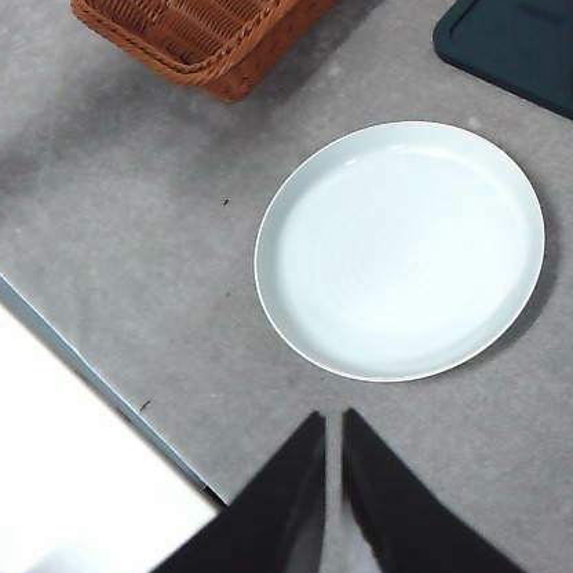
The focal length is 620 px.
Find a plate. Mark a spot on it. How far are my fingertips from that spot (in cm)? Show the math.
Where the fingertips would meet: at (335, 431), depth ≈ 12.3 cm
Plate: at (401, 248), depth ≈ 40.7 cm
Ahead = object depth - fingertip depth = 40.7 - 12.3 = 28.4 cm
Right of the fingertips ≈ 4.6 cm
Down from the fingertips ≈ -5.2 cm
Straight-line distance = √(ahead² + right² + down²) = √(28.4² + 4.6² + (-5.2)²) = 29.2 cm
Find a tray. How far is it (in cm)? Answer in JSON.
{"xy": [540, 50], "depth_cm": 44.3}
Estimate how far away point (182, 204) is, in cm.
47.7
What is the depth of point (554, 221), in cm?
39.2
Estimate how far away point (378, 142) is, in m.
0.44
